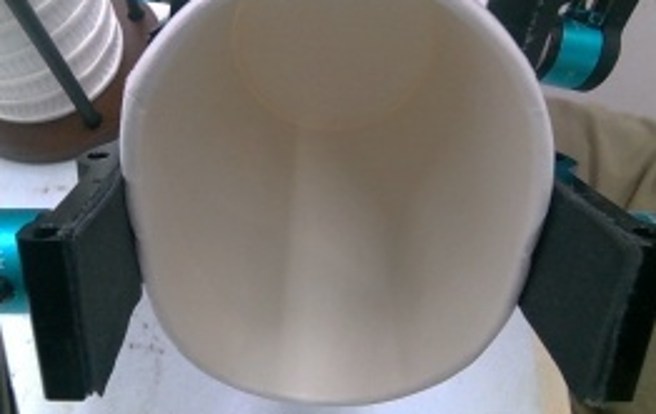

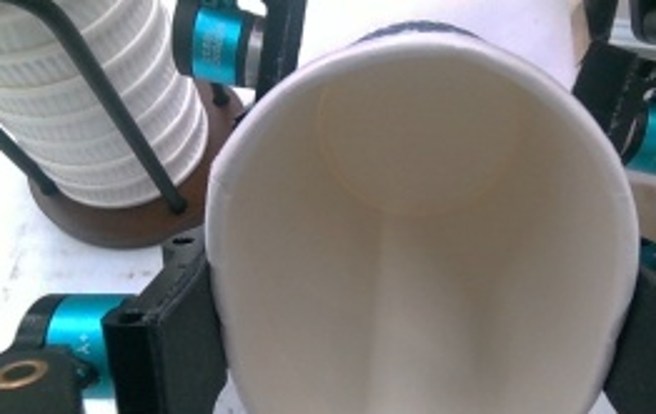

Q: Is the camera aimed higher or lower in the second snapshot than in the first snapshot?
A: higher
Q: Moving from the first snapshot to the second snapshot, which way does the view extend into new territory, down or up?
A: up
